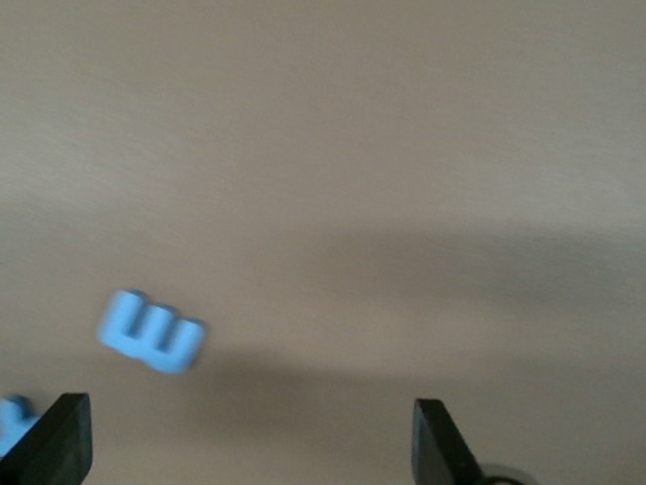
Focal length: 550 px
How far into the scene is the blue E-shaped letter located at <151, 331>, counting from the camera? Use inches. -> Somewhere near 8.8 in.
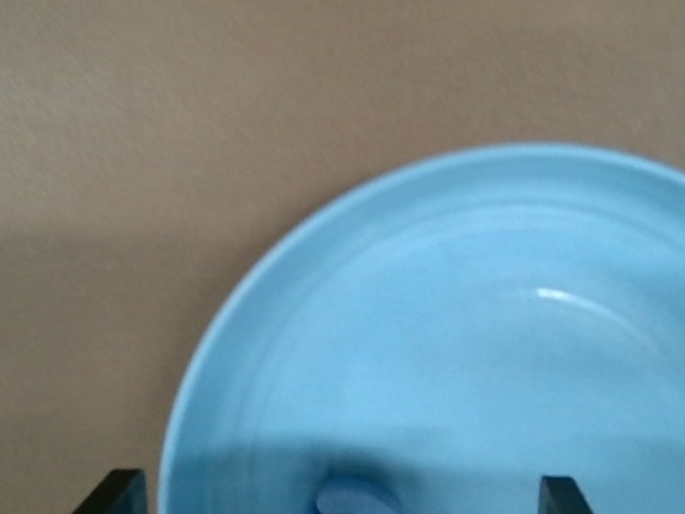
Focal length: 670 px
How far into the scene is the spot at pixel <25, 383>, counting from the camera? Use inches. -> Somewhere near 8.1 in.
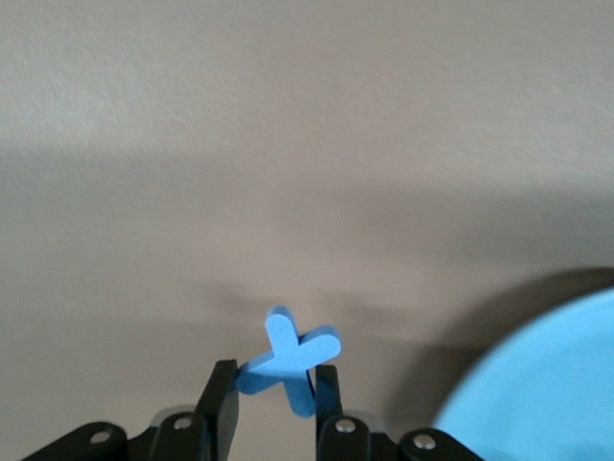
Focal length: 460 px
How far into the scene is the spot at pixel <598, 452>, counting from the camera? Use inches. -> Somewhere near 7.8 in.
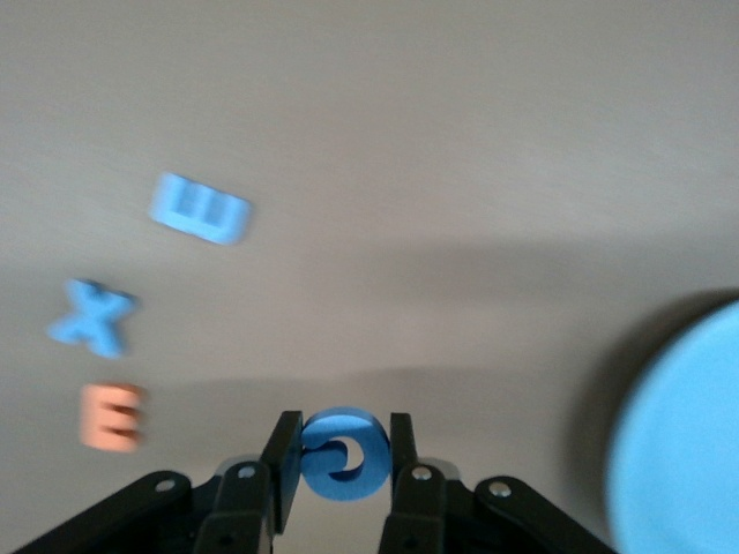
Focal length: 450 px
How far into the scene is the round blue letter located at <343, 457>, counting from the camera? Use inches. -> Somewhere near 5.9 in.
